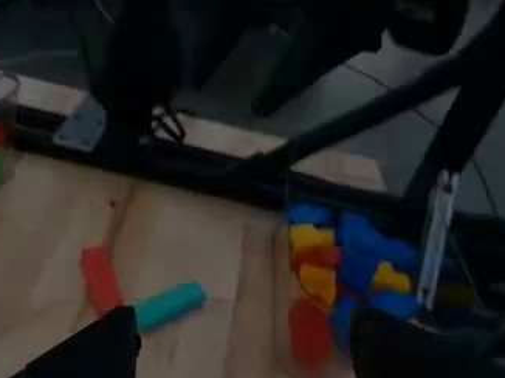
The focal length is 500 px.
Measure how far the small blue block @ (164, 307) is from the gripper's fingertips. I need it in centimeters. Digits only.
35.1
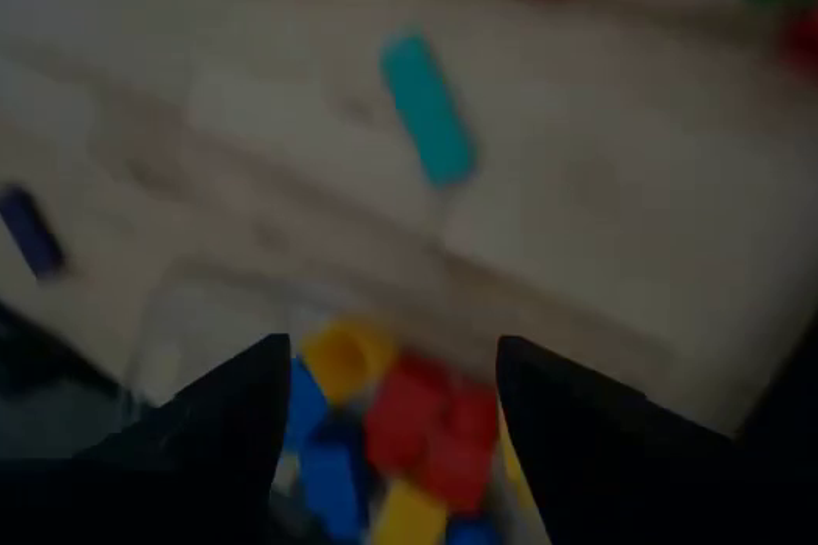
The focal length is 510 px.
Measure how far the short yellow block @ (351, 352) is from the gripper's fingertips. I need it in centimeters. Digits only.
13.6
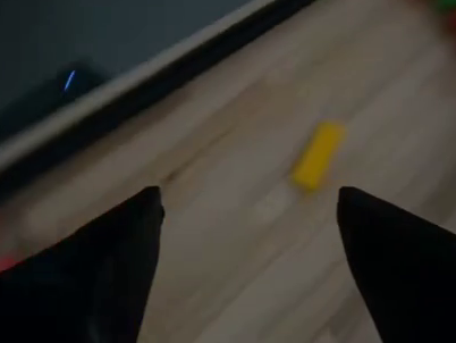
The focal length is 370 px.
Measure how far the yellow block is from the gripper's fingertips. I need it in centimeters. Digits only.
25.9
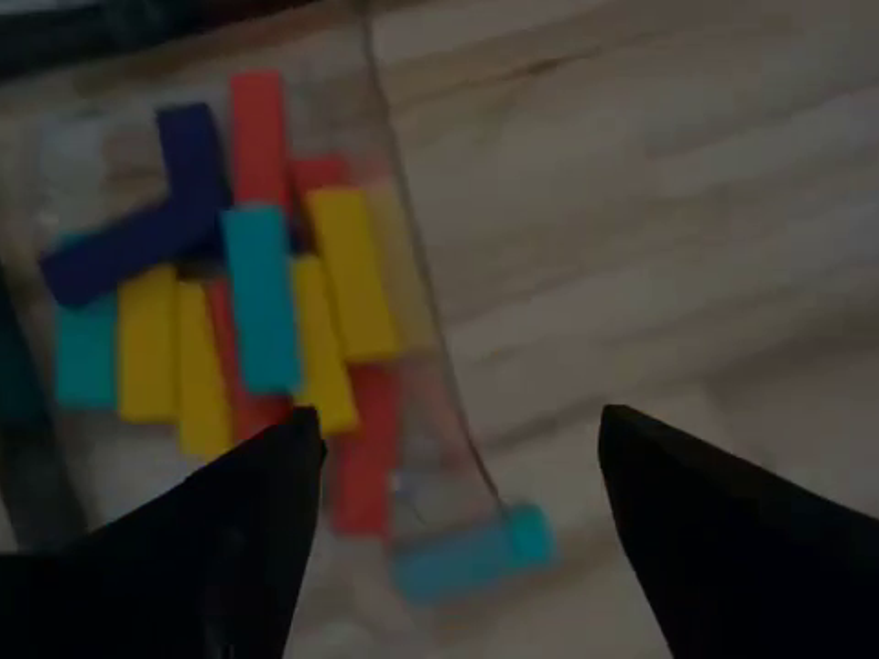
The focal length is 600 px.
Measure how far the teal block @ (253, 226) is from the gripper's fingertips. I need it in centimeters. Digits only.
16.9
